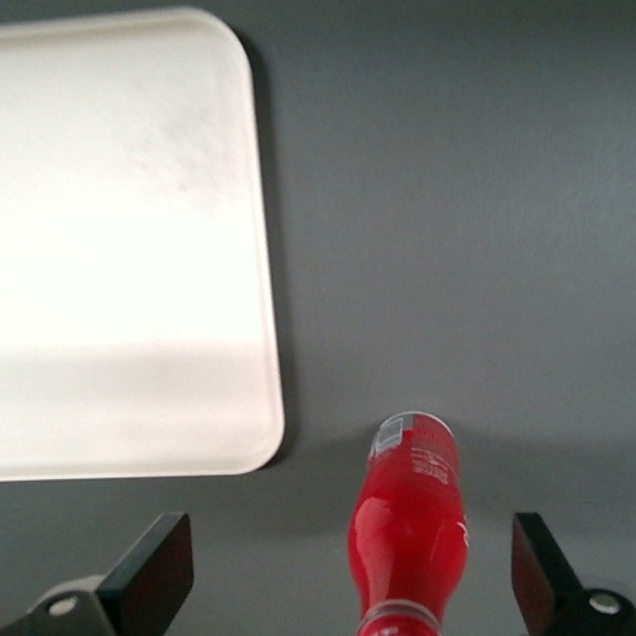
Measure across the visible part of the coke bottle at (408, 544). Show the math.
True size ≈ 4.7 cm
Opposite edges: (348, 544), (468, 544)
Size in pixels = 468 − 348 = 120 px
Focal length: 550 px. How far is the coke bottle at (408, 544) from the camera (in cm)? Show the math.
Distance from the camera = focal length × true size / size in pixels = 550 × 4.7 / 120 = 21.5 cm
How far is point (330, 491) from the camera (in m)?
0.339
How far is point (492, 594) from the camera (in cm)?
34.3
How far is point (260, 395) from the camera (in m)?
0.332
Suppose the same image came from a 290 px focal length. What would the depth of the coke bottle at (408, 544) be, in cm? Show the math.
Distance from the camera = focal length × true size / size in pixels = 290 × 4.7 / 120 = 11.4 cm
